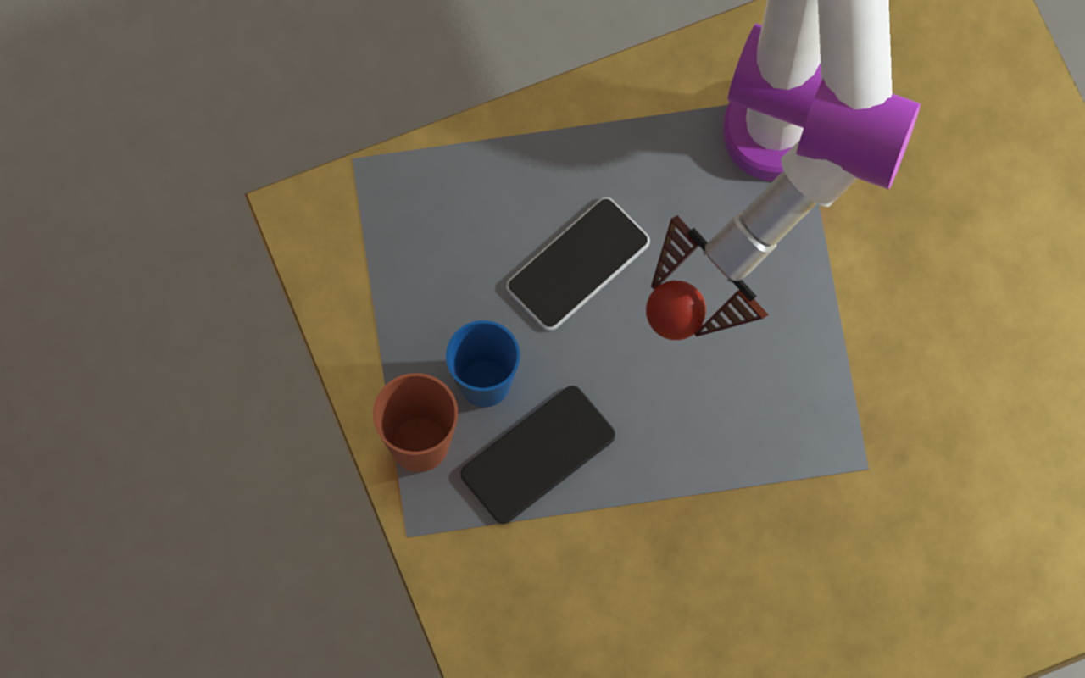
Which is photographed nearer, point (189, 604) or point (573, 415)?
point (573, 415)

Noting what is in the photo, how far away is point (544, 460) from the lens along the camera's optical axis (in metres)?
3.587

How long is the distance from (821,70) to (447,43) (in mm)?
1411

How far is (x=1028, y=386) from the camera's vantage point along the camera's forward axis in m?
3.619

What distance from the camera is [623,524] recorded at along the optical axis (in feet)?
11.729

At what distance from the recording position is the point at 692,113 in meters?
3.713

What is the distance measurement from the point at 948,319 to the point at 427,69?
1.110 m

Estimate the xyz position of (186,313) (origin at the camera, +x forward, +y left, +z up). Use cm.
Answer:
(443.8, 44.7, 3.2)

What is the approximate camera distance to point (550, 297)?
3641 millimetres

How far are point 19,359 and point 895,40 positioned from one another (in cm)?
127.7

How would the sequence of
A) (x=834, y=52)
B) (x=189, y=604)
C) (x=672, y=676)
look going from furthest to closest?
(x=189, y=604) > (x=672, y=676) > (x=834, y=52)

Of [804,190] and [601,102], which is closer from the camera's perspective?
[804,190]

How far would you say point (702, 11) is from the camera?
4.564m

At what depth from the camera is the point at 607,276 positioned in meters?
3.648

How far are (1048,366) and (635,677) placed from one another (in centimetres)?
53.6

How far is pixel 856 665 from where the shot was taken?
3528mm

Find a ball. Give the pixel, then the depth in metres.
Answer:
(676, 310), 3.302 metres

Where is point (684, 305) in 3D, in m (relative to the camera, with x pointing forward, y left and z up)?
(3.303, -0.132, 0.031)
